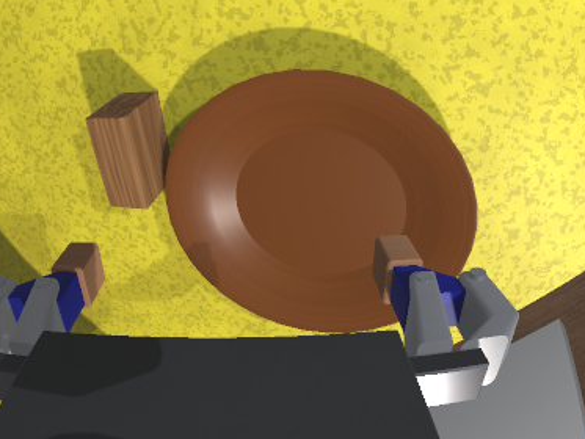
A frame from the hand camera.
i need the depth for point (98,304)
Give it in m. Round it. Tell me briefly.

From where the picture was taken, point (98,304) is about 0.40 meters away.

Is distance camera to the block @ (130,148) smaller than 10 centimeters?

No

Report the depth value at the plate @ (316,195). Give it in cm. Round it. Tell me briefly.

The z-distance from the camera to the plate @ (316,195) is 27 centimeters.

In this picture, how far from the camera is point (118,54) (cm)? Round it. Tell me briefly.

Looking through the camera, point (118,54) is about 25 centimeters away.

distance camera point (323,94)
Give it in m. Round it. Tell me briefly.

From where the picture was taken, point (323,94) is about 0.22 meters away.

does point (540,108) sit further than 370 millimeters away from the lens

No

